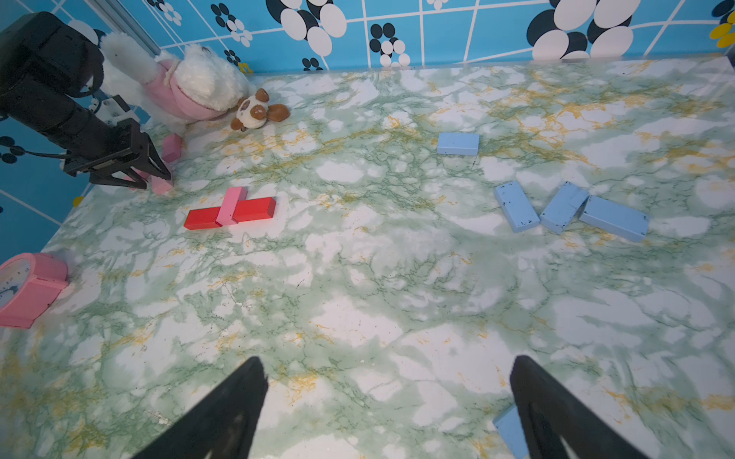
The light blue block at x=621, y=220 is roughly 33 millimeters across.
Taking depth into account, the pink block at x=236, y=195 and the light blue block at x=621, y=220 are 531 millimeters apart.
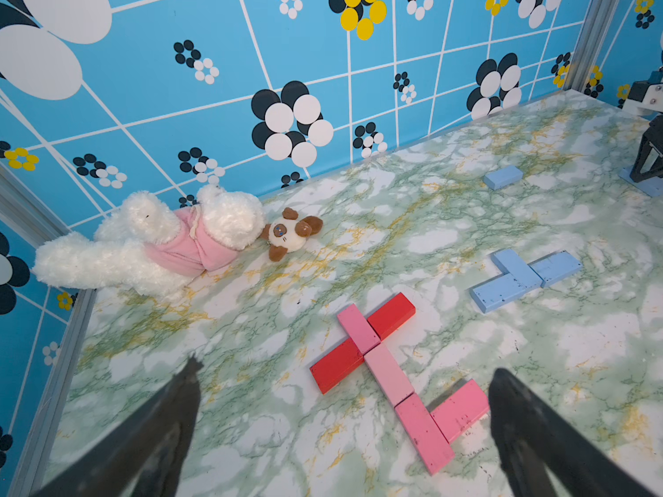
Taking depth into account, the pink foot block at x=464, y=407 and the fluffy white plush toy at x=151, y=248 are 420 millimeters apart.
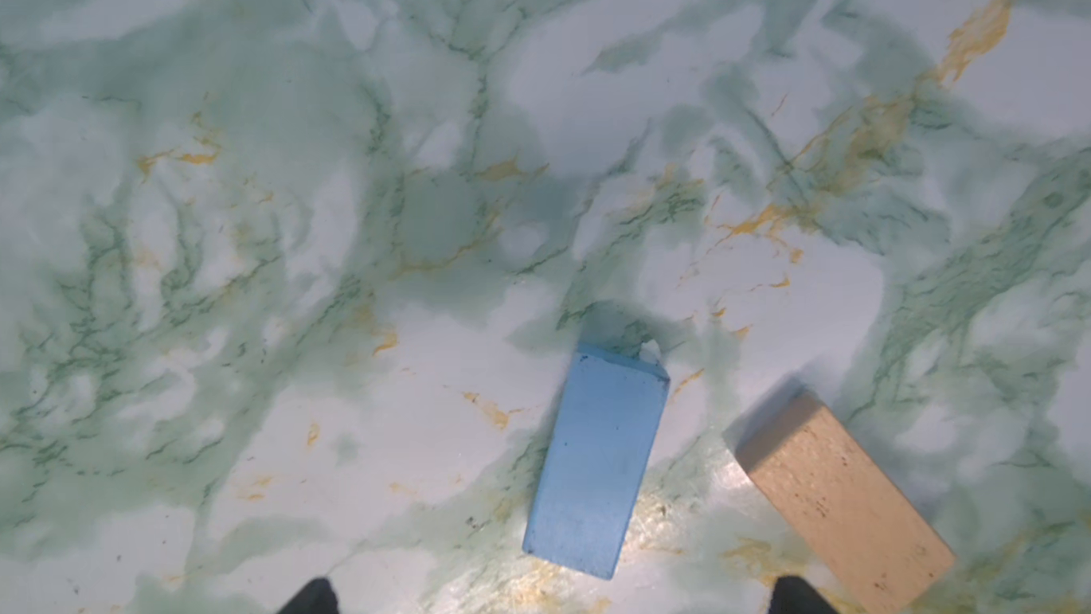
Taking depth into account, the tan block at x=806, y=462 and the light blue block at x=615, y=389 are 58 millimeters apart.
